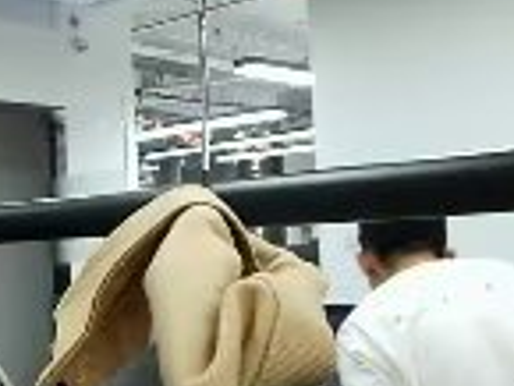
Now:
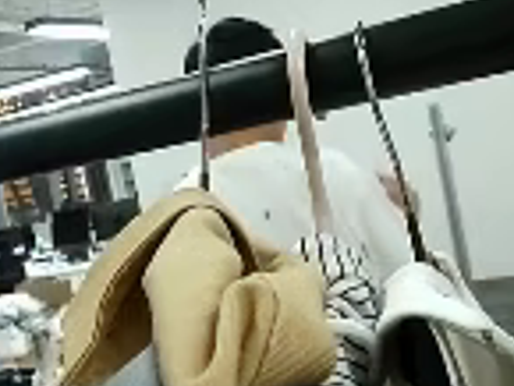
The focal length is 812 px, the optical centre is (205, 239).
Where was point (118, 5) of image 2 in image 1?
[330, 53]
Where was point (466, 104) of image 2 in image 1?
out of view
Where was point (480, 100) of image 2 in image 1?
out of view
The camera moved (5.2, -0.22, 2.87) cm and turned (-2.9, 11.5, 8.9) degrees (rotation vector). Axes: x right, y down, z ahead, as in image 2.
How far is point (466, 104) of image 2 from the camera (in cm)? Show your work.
Same point in image 1: out of view, so can't triangulate
Depth by eye: about 343.0 cm
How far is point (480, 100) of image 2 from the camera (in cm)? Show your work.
Same point in image 1: out of view, so can't triangulate
Depth by eye: about 340.5 cm
